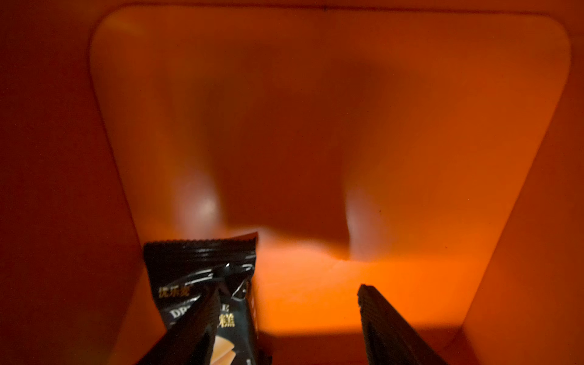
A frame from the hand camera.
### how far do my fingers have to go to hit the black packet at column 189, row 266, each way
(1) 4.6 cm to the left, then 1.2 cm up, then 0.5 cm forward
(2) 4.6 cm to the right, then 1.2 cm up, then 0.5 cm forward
1

